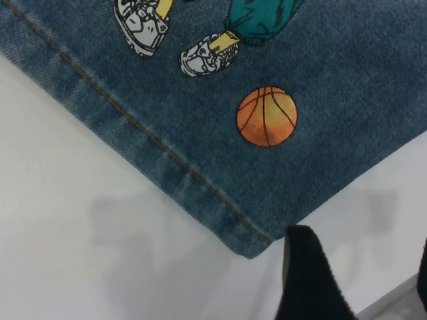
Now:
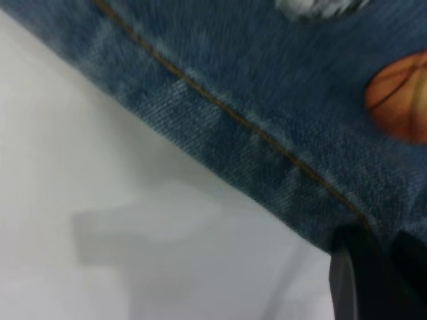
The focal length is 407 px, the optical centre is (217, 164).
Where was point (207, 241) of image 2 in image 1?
[185, 249]
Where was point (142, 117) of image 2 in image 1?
[136, 166]
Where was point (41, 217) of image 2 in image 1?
[72, 237]
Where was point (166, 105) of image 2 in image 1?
[151, 157]
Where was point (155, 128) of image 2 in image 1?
[145, 172]
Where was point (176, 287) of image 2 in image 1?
[165, 286]
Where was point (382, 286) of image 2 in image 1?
on the gripper
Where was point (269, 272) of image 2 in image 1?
[231, 271]
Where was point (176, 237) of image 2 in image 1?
[163, 248]
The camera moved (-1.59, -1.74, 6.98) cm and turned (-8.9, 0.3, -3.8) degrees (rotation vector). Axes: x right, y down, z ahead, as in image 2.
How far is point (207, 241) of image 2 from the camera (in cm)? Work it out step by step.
Match in image 1: (185, 249)
Lens distortion: small
With the camera's turn undone = (185, 249) rotated by (8.9, -0.3, 3.8) degrees = (180, 182)
Shift in y = 182 − 241 = -59 px
Pixels from centre = 182 − 164 = 18 px
Depth = (focal length × move down − pixels from centre × move ahead) ÷ shift = (407 × (-1.74) − 18 × 6.98) ÷ (-59) = (-708.18 − 125.64) ÷ (-59) = -833.82 ÷ (-59) = 14.1 cm
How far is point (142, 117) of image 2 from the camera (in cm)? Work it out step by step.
Match in image 1: (136, 166)
Lens distortion: small
With the camera's turn undone = (136, 166) rotated by (8.9, -0.3, 3.8) degrees = (135, 97)
Shift in y = 97 − 117 = -20 px
Pixels from centre = 97 − 164 = -67 px
Depth = (focal length × move down − pixels from centre × move ahead) ÷ shift = (407 × (-1.74) − (-67) × 6.98) ÷ (-20) = (-708.18 − (-467.66)) ÷ (-20) = -240.52 ÷ (-20) = 12.0 cm
